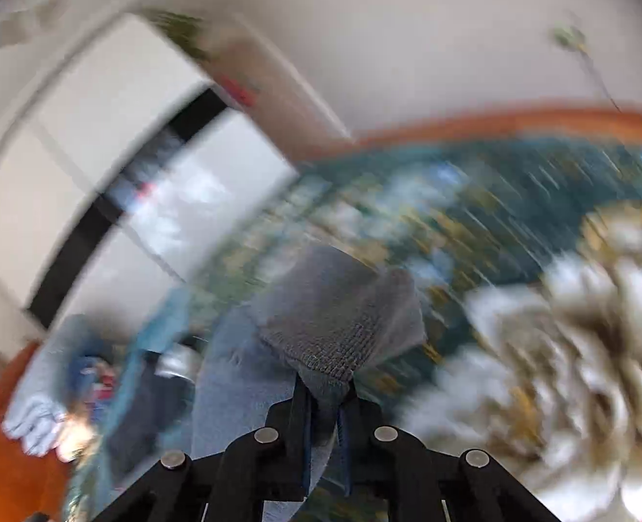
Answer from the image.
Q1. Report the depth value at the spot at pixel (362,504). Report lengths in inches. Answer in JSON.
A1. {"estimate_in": 7.1}

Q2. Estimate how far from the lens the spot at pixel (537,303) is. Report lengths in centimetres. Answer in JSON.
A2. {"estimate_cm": 20.7}

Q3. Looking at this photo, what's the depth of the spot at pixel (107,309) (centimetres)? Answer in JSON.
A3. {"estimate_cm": 161.2}

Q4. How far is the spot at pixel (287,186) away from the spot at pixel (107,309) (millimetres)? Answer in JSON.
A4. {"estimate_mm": 1429}

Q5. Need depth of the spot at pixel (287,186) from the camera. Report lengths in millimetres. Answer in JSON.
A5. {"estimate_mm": 1401}

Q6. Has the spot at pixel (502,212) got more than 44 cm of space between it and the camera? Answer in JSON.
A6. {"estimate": false}

